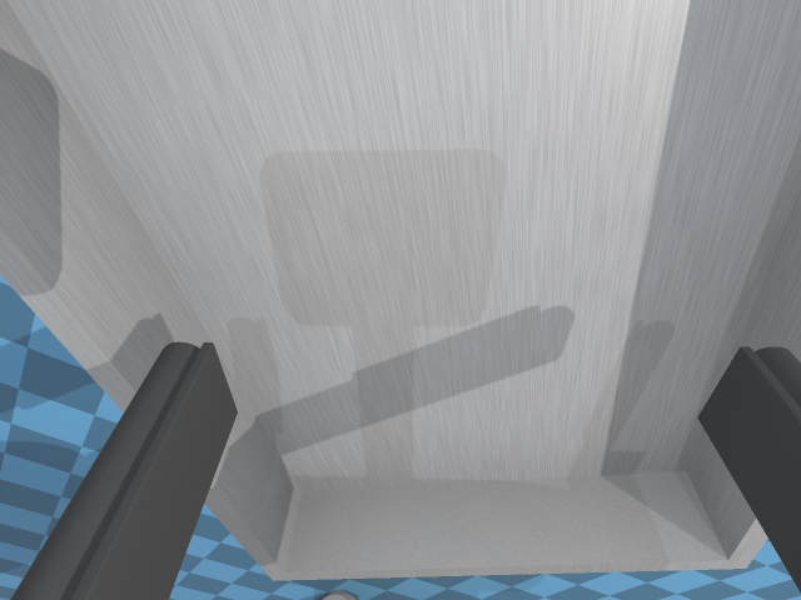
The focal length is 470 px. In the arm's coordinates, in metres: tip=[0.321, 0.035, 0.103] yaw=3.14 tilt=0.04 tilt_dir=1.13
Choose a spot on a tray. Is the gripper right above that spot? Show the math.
Tray: at (423, 258)
Where the gripper would land: (459, 284)
Gap right in the picture ~ -0.008 m
Gap up in the picture ~ 0.007 m
Picture right, in the arm's axes = (cos(yaw), sin(yaw)) = (cos(3.14), sin(3.14)) = (-1.000, 0.002)
Picture up, in the arm's axes = (-sin(yaw), cos(yaw)) = (-0.002, -1.000)
Move = gap right * picture right + gap up * picture up = -0.008 * (-1.000, 0.002) + 0.007 * (-0.002, -1.000) = (0.008, -0.007) m
New position = tip + move = (0.321, 0.035) + (0.008, -0.007) = (0.329, 0.028) m
Distance to move = sqrt(0.008**2 + (-0.007)**2) = 0.011 m
Lined up (within 0.02 m)? 0.011 < 0.02, so yes
